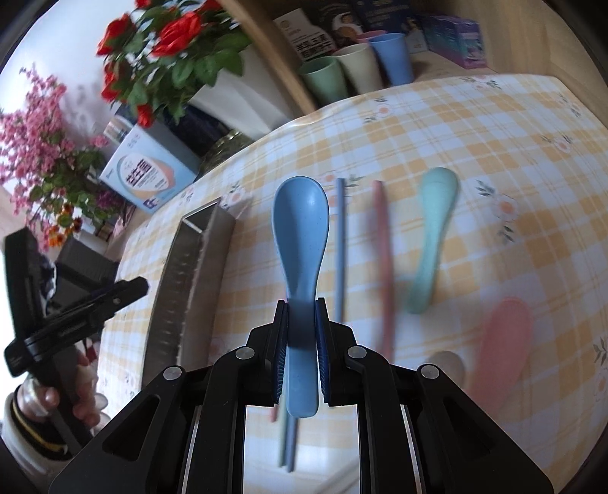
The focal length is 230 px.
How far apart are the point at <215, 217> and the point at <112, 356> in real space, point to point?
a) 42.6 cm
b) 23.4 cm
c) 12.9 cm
a
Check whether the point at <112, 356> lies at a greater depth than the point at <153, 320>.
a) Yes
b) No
a
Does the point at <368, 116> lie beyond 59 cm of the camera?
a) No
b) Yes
a
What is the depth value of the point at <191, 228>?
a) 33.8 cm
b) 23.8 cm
a
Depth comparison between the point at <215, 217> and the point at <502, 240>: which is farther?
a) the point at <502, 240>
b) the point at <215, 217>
b
